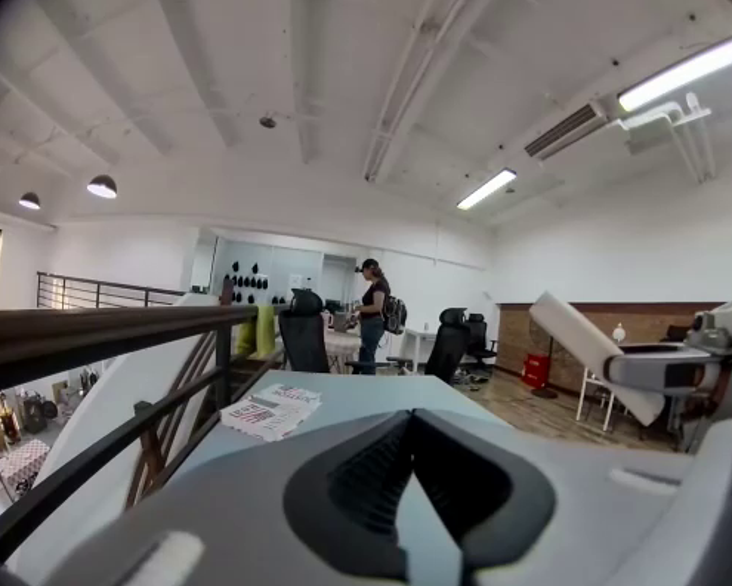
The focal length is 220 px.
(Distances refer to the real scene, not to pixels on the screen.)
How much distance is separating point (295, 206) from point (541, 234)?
13.757 ft

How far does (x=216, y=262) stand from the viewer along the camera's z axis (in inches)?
180.80

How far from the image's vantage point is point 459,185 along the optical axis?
3.402m

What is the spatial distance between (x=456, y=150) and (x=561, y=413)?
367.9cm

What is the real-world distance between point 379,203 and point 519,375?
398.9cm

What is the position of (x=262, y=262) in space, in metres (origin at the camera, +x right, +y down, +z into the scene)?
(-2.345, -0.689, 4.899)

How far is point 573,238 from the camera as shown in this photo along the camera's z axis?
2434 millimetres

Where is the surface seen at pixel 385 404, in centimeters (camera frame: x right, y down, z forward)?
(5.6, 37.1, 68.3)

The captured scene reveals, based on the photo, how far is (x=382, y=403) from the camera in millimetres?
696

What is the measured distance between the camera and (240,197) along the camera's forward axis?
11.134 feet

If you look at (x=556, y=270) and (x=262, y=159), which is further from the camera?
(x=262, y=159)

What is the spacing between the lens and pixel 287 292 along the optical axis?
4.957 metres

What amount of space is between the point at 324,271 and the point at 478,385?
3.899 meters

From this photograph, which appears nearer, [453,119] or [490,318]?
[453,119]

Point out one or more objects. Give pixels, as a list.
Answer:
- case (590, 348)

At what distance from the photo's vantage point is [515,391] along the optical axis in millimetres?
2574

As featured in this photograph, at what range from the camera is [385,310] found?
7.557ft

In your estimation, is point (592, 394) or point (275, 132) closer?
point (592, 394)
